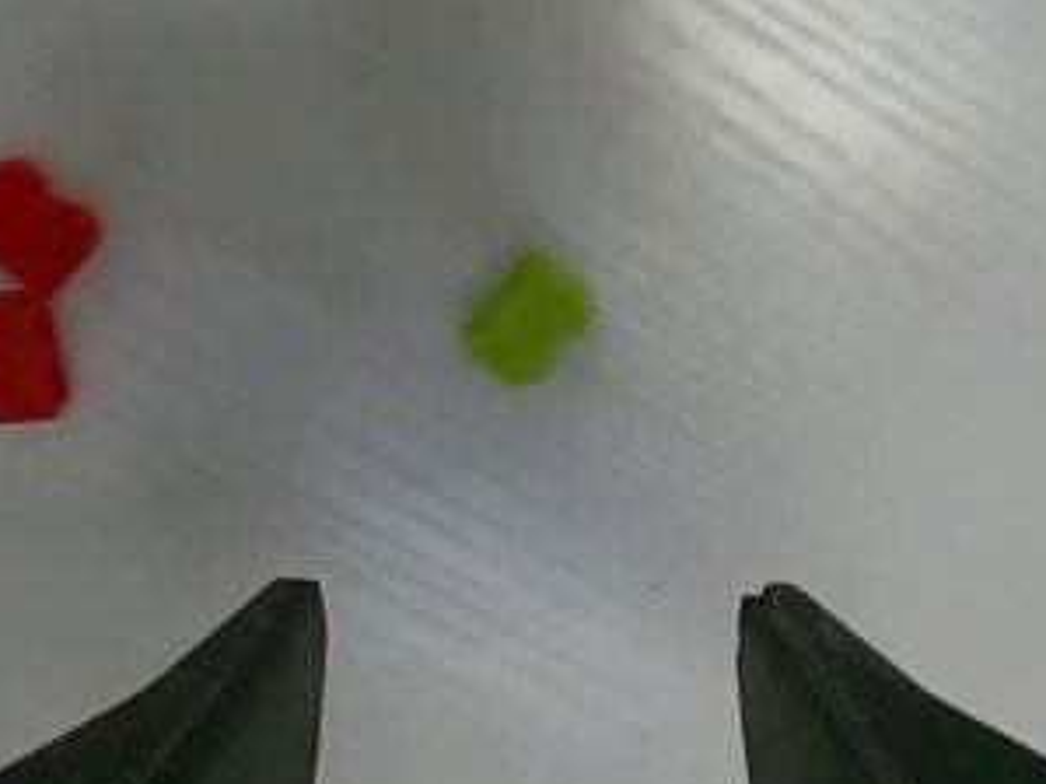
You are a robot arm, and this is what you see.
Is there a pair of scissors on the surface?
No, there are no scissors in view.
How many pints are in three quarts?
Six pints.
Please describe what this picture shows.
A small yellow-green block sits on a pale, whitish-grey surface, with red pieces partly visible at the left edge. Two dark gripper fingers reach in from the bottom corners. The view is a bit blurry, and light reflects off the surface.
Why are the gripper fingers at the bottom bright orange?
They aren't orange; they're dark, nearly black.
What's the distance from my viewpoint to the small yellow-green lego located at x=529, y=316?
roughly 18 cm
